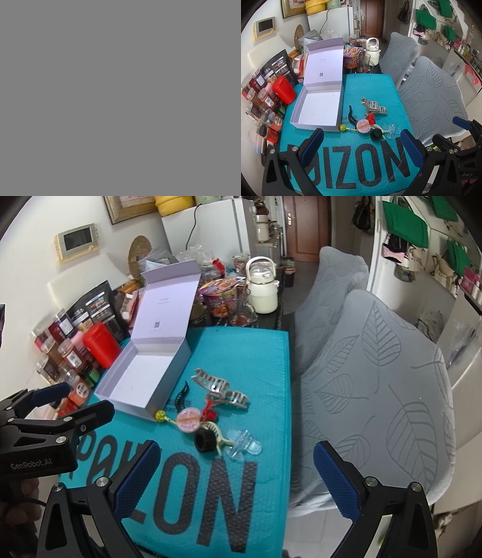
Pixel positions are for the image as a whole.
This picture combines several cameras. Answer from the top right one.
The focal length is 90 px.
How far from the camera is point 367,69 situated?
1.795 ft

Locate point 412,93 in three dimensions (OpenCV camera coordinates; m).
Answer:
(0.294, -0.050, 0.468)

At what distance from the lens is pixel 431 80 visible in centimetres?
35.9

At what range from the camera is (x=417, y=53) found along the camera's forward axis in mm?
482

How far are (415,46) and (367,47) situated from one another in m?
0.34

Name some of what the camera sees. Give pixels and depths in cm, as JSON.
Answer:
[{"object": "open box", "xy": [319, 105], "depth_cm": 41.6}]

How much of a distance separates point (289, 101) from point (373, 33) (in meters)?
3.99

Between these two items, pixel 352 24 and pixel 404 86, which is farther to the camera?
pixel 352 24

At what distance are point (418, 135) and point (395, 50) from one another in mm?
719

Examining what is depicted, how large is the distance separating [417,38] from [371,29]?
7.964 feet

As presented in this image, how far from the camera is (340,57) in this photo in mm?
432

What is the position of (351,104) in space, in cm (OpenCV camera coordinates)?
(-4.4, 1.0, 42.1)

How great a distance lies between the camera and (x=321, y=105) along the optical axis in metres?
0.42

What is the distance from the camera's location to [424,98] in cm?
39.7

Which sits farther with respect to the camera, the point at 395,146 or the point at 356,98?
the point at 356,98

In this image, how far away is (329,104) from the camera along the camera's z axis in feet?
1.37

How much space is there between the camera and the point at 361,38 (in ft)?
7.55

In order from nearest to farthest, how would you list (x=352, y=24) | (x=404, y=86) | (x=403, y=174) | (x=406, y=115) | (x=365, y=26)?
(x=403, y=174), (x=406, y=115), (x=404, y=86), (x=352, y=24), (x=365, y=26)
